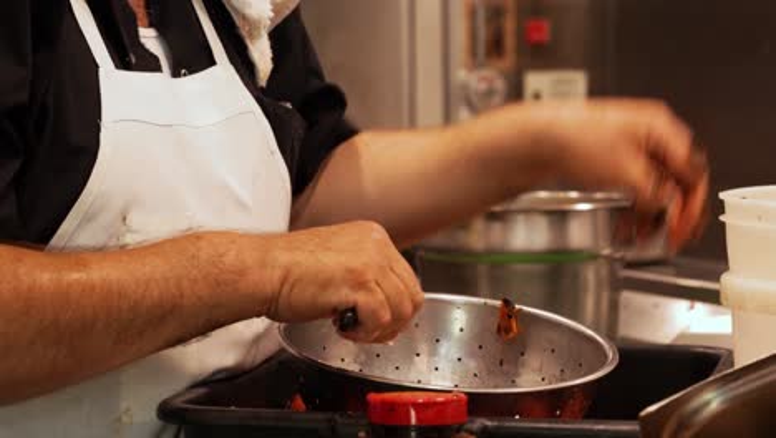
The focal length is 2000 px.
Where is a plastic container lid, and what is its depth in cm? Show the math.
Pixel: (418, 408)
Opposite edges: (368, 408), (468, 408)
Size in pixels = 468 - 368 = 100 px
True size ≈ 7.8 cm
Depth = focal length · true size / size in pixels = 2000 · 7.8 / 100 = 156.0 cm
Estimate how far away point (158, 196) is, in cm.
182.5
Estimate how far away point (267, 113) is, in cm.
203.3
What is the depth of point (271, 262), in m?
1.717
